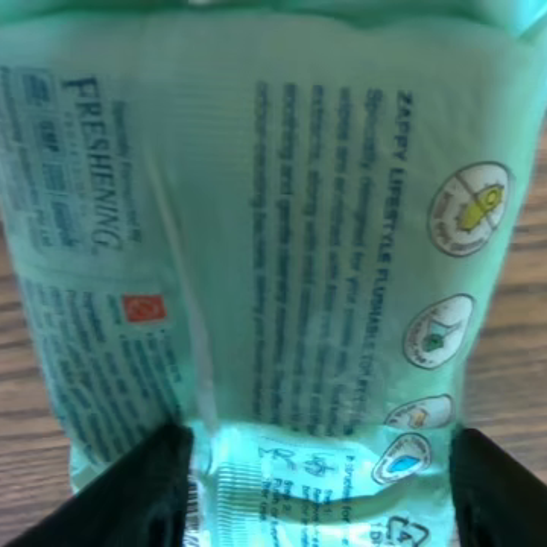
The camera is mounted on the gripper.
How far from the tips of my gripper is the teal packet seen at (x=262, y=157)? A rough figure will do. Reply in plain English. The teal packet seen at (x=262, y=157) is located 6cm from the end effector's fingertips.
